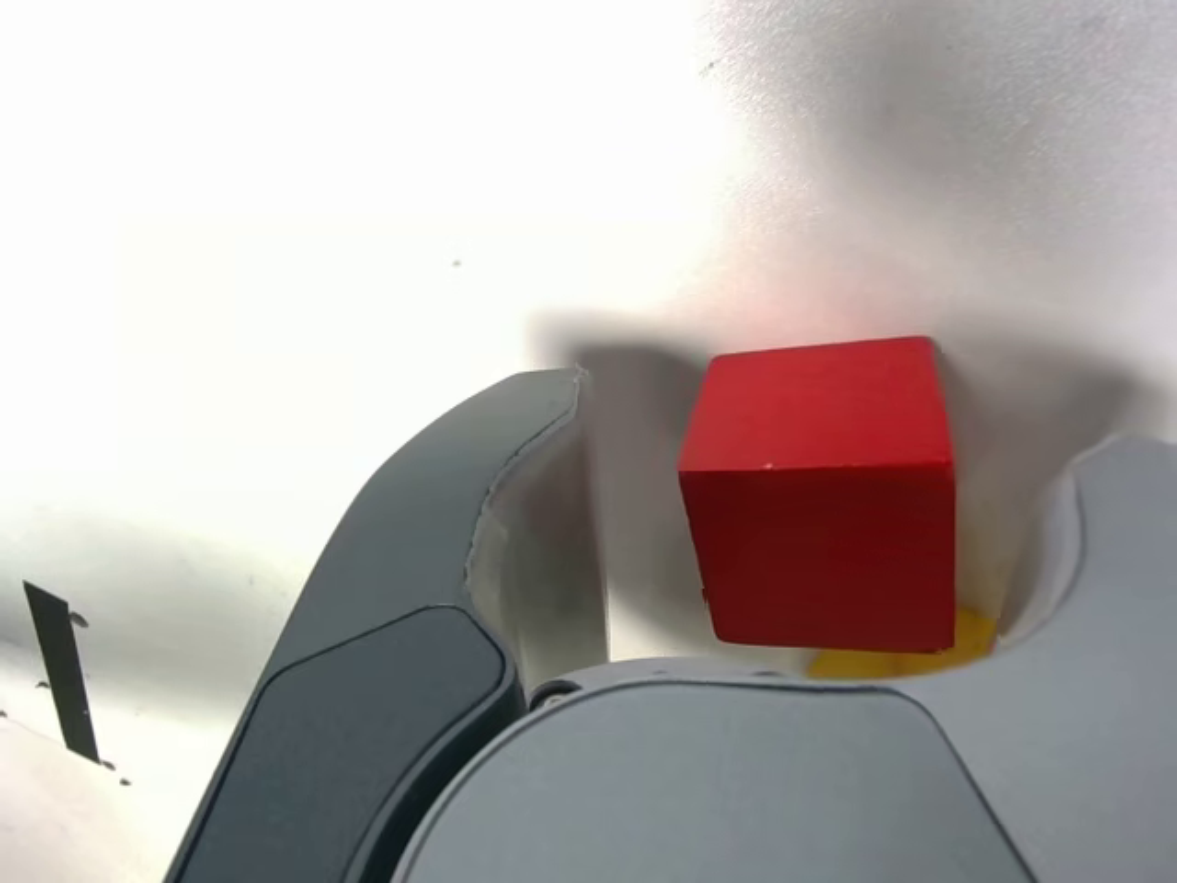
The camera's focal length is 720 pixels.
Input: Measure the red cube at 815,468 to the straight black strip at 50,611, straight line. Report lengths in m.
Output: Roughly 0.322 metres.
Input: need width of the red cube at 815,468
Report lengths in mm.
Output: It measures about 39 millimetres.
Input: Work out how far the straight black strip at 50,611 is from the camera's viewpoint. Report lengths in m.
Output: Somewhere near 0.293 metres.
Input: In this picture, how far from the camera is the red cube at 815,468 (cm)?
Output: It's about 10.6 centimetres away.
